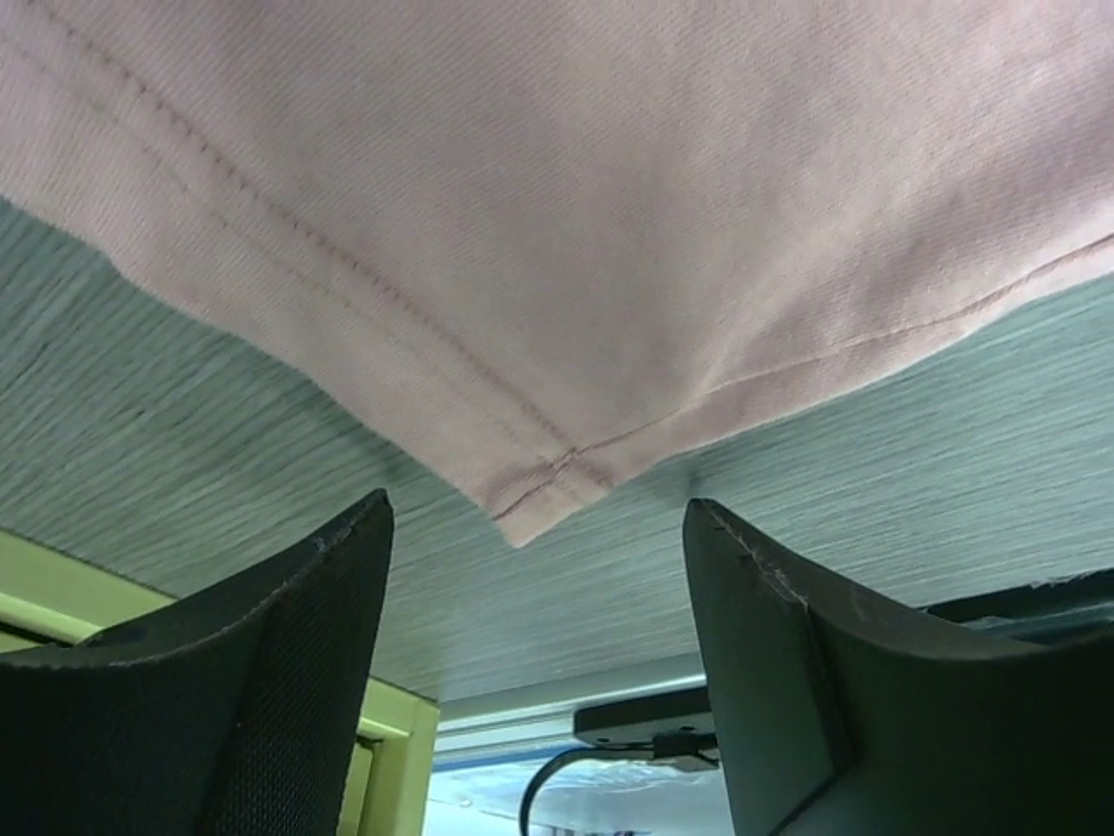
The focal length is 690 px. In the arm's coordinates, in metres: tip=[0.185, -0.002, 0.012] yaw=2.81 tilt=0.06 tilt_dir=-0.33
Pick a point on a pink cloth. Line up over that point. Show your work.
Pink cloth: at (570, 239)
Spot straight below the gripper: (543, 505)
Offset right in the image: about 0.004 m
Offset up in the image: about 0.067 m
Image right, in the arm's axes = (cos(yaw), sin(yaw)) = (cos(2.81), sin(2.81)) = (-0.946, 0.326)
Image up, in the arm's axes = (-sin(yaw), cos(yaw)) = (-0.326, -0.946)
Move = offset right * image right + offset up * image up = 0.004 * (-0.946, 0.326) + 0.067 * (-0.326, -0.946) = (-0.026, -0.062) m
Goal = tip + move = (0.185, -0.002) + (-0.026, -0.062) = (0.159, -0.064) m
Distance to move = sqrt((-0.026)^2 + (-0.062)^2) = 0.067 m
Lined up already (within 0.02 m)? 0.067 >= 0.02, so no
